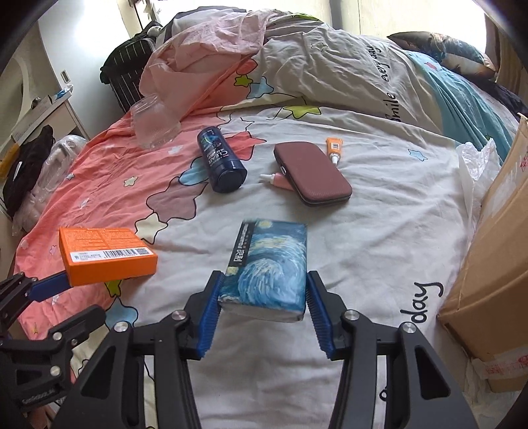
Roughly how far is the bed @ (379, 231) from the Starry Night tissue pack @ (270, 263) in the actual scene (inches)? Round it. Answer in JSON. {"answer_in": 5}
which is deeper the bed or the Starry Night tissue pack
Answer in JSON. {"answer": "bed"}
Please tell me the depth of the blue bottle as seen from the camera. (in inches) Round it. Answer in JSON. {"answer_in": 9}
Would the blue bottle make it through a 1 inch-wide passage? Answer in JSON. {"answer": false}
